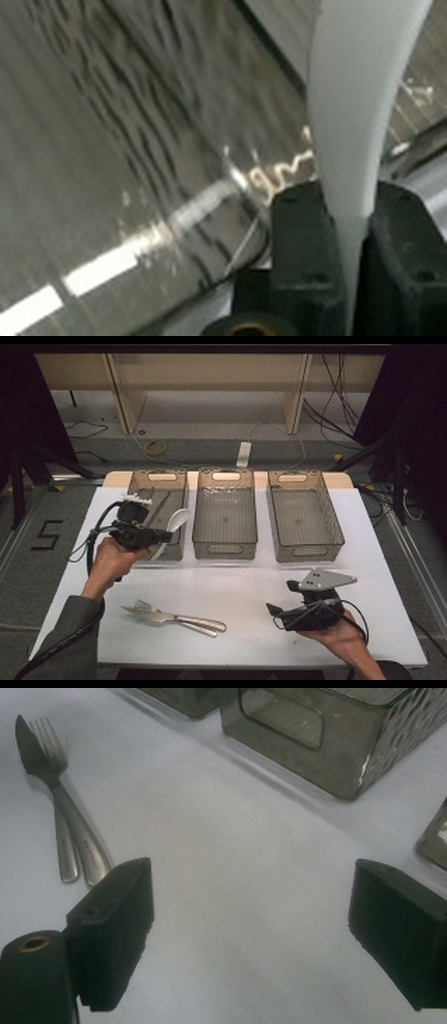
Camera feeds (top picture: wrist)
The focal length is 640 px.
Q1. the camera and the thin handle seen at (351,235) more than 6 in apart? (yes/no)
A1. no

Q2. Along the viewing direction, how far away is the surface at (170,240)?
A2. 23.0 cm

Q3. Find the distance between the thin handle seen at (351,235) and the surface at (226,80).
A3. 13.0 cm

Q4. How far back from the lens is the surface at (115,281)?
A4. 22.0 cm

